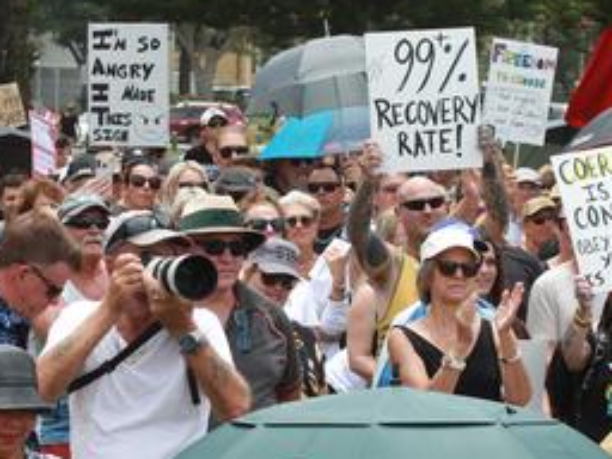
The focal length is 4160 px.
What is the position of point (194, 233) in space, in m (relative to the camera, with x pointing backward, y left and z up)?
(-12.56, 0.34, -0.01)

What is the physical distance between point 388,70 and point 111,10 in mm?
50489

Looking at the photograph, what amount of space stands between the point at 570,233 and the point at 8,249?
589cm

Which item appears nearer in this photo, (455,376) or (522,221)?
(455,376)

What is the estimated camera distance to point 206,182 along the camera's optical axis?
20.5 meters

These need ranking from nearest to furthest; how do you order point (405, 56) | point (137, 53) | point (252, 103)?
1. point (405, 56)
2. point (137, 53)
3. point (252, 103)

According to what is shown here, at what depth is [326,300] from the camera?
1846 centimetres

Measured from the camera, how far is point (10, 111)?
32.1 meters

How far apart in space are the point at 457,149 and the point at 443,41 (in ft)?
2.26

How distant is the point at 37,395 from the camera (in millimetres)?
10219

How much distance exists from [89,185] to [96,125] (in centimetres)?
778

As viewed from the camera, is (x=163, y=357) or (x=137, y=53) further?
(x=137, y=53)

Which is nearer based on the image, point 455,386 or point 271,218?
point 455,386

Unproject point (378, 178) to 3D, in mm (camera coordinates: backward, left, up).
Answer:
(-19144, -335, 236)

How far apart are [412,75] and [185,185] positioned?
6.61 ft

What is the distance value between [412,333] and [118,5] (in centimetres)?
5558

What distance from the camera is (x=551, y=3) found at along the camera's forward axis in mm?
48888

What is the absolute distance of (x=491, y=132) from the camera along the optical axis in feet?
70.5

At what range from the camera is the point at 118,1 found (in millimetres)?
70495

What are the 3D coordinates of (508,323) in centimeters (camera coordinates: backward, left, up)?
(-1452, -70, -33)

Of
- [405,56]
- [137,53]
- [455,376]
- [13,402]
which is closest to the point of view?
[13,402]

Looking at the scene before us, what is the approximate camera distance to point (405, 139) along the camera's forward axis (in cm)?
2129

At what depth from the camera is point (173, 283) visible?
1100 cm
